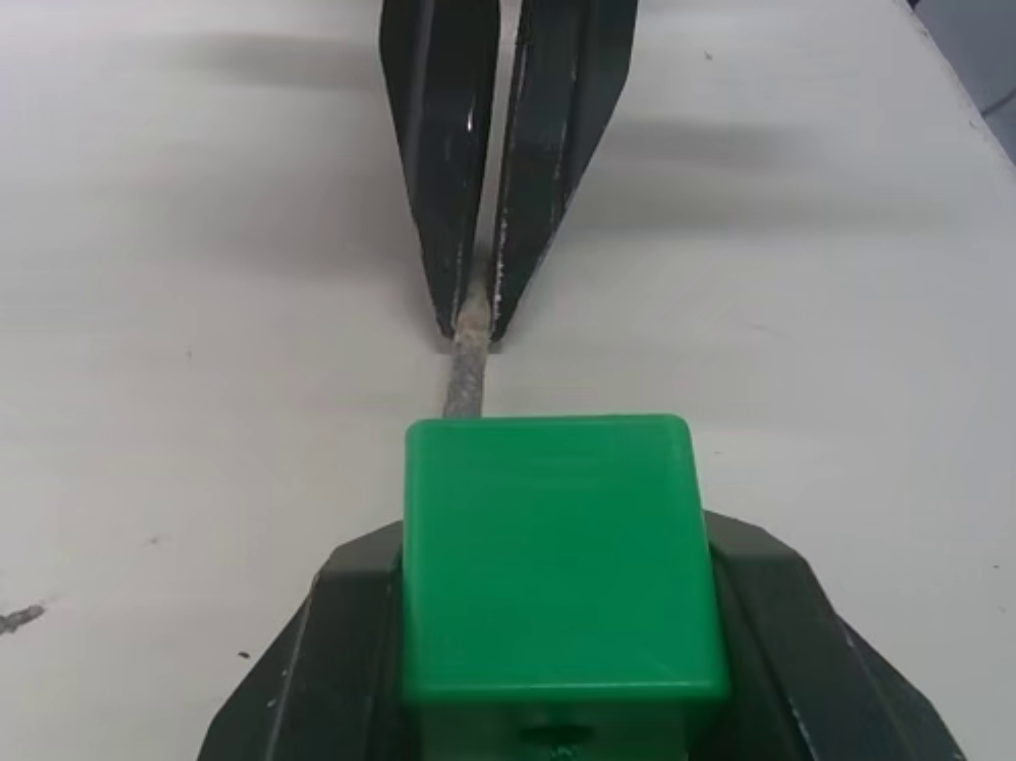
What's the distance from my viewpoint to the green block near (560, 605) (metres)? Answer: Approx. 0.071m
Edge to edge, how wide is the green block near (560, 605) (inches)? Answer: Approx. 1.1in
